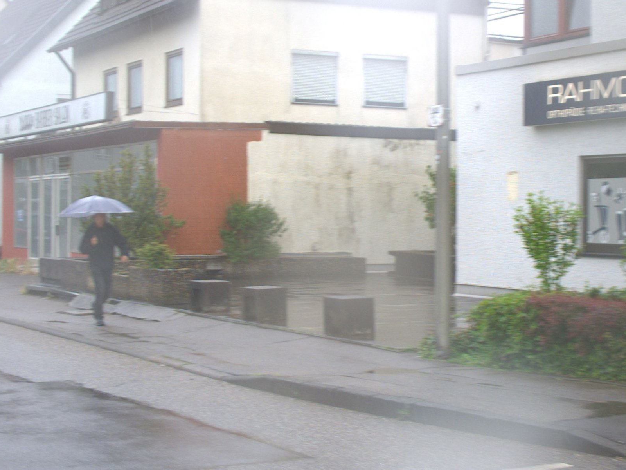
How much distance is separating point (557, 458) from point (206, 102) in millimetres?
22918

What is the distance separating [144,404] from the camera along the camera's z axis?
10.8m

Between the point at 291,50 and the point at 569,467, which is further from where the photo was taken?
the point at 291,50

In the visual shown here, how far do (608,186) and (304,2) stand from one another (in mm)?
14559

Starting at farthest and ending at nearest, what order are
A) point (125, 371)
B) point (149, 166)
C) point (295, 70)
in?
point (295, 70), point (149, 166), point (125, 371)

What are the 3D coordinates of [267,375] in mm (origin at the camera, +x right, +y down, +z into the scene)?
(-422, 1284, 12335)

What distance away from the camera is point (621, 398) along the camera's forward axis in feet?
33.7

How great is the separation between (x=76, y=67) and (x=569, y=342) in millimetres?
37159

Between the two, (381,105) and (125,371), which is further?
(381,105)

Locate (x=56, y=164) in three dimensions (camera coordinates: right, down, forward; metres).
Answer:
(-6.60, -1.80, 34.41)

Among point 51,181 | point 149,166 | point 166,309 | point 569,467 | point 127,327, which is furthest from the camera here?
point 51,181

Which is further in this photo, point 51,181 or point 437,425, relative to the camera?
point 51,181

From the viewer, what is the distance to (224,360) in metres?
13.5

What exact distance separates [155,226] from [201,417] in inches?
532

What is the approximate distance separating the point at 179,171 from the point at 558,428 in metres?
18.6

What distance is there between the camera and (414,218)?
95.7ft

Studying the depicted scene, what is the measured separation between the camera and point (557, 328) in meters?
11.7

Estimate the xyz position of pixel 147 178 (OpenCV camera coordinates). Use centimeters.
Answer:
(-292, -98, 2366)

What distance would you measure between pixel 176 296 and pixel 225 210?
7.69 meters

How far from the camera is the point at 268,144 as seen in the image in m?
27.6

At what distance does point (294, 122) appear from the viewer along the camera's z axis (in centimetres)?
2776

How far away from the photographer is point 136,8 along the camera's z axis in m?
34.6

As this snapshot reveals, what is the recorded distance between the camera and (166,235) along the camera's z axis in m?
24.1
